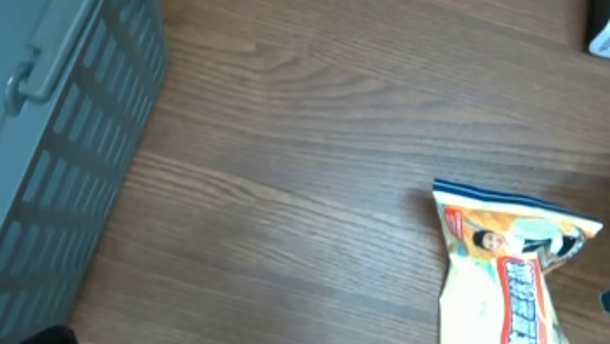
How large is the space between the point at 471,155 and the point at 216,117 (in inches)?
9.30

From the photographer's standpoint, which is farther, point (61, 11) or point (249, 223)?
point (249, 223)

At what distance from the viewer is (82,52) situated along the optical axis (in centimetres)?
28.2

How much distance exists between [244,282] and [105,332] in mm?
118

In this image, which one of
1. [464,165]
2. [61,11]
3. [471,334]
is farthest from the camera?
[464,165]

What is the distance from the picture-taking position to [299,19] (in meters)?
0.532

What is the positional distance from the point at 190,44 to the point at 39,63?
0.292 metres

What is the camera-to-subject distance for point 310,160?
1.674 ft

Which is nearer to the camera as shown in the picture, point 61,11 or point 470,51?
point 61,11

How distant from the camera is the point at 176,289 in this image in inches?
19.36

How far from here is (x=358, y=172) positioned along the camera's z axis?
0.510 metres

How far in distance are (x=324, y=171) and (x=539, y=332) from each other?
0.234 m

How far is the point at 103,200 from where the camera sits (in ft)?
1.404

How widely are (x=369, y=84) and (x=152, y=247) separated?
9.44 inches

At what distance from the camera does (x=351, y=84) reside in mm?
523

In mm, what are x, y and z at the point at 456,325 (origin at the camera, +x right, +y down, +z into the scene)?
(131, 133, 479)

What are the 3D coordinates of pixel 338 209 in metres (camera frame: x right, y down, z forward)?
(0.031, 0.033, 0.504)

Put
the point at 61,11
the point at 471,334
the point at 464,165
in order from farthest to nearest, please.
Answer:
the point at 464,165 → the point at 471,334 → the point at 61,11

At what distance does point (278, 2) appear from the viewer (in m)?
0.534

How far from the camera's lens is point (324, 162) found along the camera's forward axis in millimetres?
510

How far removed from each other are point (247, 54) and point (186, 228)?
0.165 metres

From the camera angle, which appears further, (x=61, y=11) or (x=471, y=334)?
(x=471, y=334)

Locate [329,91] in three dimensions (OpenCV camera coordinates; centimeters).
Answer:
(2.4, -7.5, 52.1)
